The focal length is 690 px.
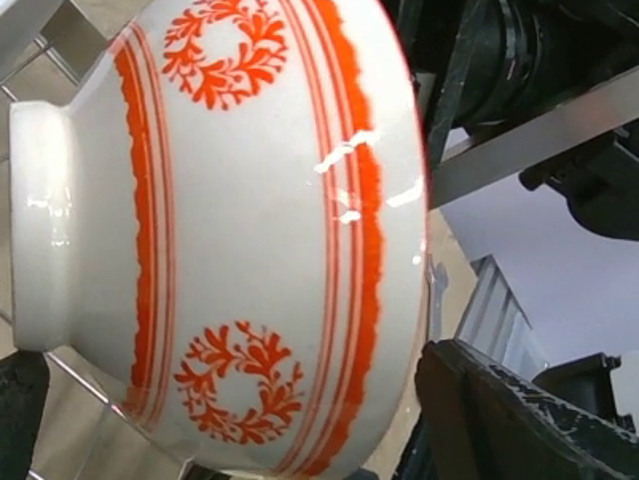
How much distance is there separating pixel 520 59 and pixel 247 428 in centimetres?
18.4

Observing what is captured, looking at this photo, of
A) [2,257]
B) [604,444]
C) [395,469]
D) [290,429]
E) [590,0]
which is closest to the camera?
[604,444]

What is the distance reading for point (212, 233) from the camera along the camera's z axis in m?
0.103

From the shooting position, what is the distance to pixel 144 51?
0.116m

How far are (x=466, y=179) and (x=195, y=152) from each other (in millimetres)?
191

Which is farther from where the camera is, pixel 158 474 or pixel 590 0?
pixel 158 474

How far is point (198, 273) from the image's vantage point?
10.5 cm

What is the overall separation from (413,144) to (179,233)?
0.038 m

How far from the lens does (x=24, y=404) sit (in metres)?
0.129

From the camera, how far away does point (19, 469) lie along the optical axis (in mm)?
127

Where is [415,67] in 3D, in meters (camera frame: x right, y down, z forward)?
(0.029, -0.053, 0.212)

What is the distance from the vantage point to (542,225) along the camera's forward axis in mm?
753

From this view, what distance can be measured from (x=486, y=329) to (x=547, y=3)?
1.642 ft

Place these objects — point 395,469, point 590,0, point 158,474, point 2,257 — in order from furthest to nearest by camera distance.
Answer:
point 395,469 → point 158,474 → point 2,257 → point 590,0

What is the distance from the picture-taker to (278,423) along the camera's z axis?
11.2 centimetres

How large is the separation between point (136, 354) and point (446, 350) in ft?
0.214

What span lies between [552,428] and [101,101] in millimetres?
89

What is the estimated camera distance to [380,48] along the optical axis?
10.8 cm

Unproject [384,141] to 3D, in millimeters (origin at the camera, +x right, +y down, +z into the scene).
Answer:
(10, -15, 103)

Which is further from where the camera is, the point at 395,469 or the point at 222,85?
the point at 395,469

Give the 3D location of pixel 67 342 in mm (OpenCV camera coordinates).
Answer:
(-47, 19, 124)

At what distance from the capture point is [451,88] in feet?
0.683
